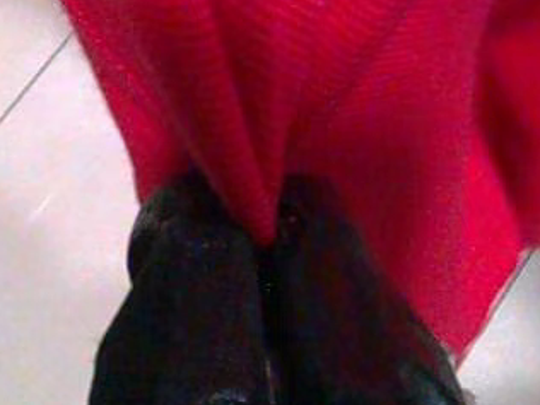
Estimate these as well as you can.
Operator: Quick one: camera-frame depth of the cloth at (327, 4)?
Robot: approx. 6.7 cm
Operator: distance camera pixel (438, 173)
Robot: approx. 11.1 cm
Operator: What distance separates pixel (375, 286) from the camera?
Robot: approx. 6.6 cm
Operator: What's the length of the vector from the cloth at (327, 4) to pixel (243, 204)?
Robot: approx. 2.1 cm
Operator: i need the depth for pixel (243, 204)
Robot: approx. 7.0 cm
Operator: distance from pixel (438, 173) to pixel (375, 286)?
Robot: approx. 4.9 cm
